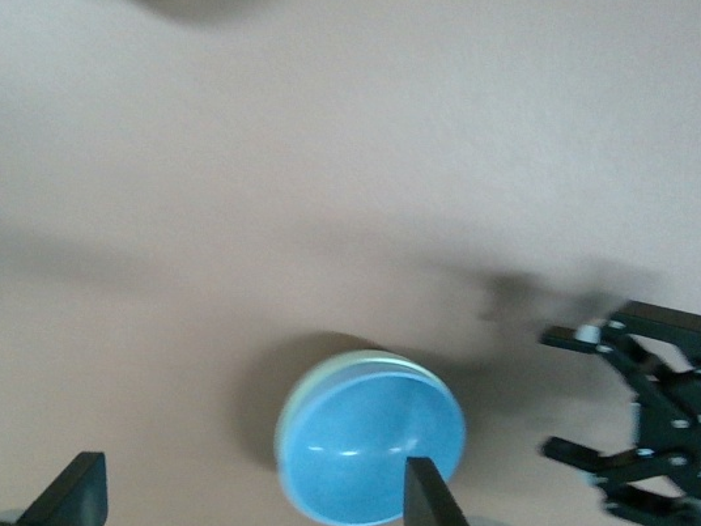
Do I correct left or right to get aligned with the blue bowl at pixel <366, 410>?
The blue bowl at pixel <366, 410> is positioned to the gripper's right.
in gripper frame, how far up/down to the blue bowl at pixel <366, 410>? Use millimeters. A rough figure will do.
The TCP, moving up or down in the end effector's frame to center on the blue bowl at pixel <366, 410>, needs to go 51 millimeters down.
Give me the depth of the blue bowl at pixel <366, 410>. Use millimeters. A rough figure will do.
Measured from the camera, the blue bowl at pixel <366, 410> is 399 millimeters away.
